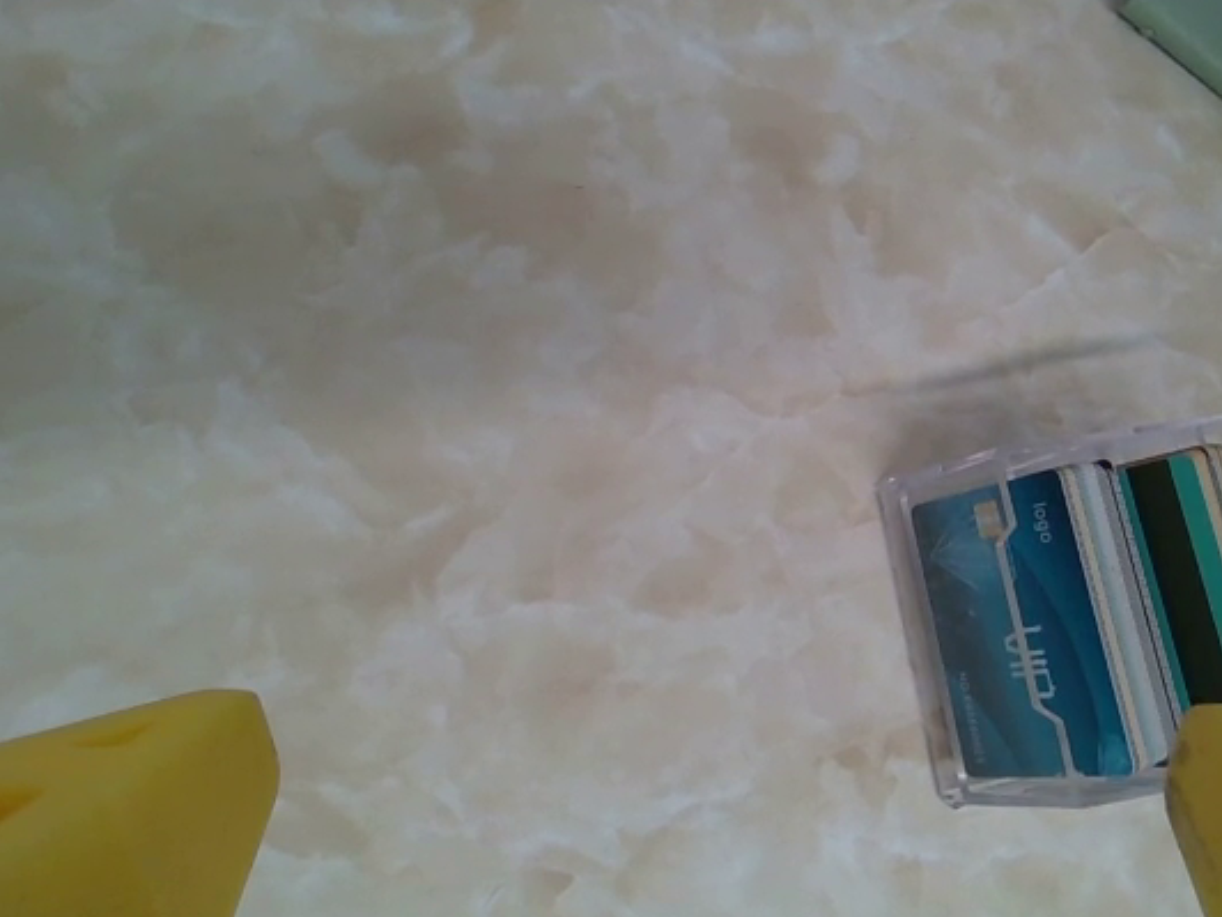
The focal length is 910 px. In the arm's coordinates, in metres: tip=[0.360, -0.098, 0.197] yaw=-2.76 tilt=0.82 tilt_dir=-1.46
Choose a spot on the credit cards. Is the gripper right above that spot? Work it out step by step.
Credit cards: pixel (1023, 637)
Spot straight below the gripper: (545, 731)
Offset right in the picture ≈ 0.132 m
Offset up in the picture ≈ 0.027 m
Picture right, in the arm's axes = (cos(yaw), sin(yaw)) = (cos(-2.76), sin(-2.76)) = (-0.928, -0.372)
Picture up, in the arm's axes = (-sin(yaw), cos(yaw)) = (0.372, -0.928)
Move = offset right * picture right + offset up * picture up = 0.132 * (-0.928, -0.372) + 0.027 * (0.372, -0.928) = (-0.112, -0.074) m
Target = tip + move = (0.360, -0.098) + (-0.112, -0.074) = (0.248, -0.172) m
Distance to move = sqrt((-0.112)^2 + (-0.074)^2) = 0.134 m
Lined up (within 0.02 m)? 0.134 >= 0.02, so no
